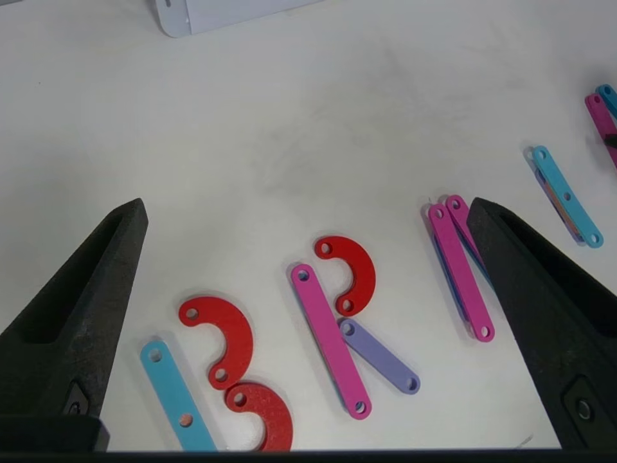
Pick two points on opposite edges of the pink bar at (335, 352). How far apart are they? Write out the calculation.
Real span ~ 13.0 cm
Endpoints: (298, 265), (363, 418)
Apparent span = sqrt((363 - 298)**2 + (418 - 265)**2) = 166 px
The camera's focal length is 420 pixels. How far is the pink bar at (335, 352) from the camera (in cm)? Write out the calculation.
Depth = focal length * real span / apparent span = 420 * 13.0 / 166 = 32.9 cm
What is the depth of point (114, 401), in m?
0.292
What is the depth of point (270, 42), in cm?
38.9
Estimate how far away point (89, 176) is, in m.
0.322
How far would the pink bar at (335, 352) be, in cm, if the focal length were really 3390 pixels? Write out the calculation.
Depth = focal length * real span / apparent span = 3390 * 13.0 / 166 = 265.5 cm
